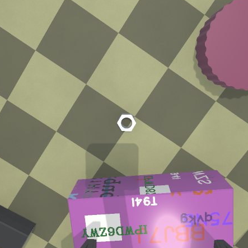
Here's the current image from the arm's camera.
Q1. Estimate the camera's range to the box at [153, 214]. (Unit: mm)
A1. About 170 mm

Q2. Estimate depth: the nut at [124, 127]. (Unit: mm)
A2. About 189 mm

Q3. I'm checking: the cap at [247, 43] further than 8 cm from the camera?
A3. Yes

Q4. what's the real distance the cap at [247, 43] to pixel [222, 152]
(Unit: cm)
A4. About 8.6 cm

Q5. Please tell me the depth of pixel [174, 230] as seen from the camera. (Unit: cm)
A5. About 17.2 cm

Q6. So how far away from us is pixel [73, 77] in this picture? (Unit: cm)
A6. About 18.8 cm

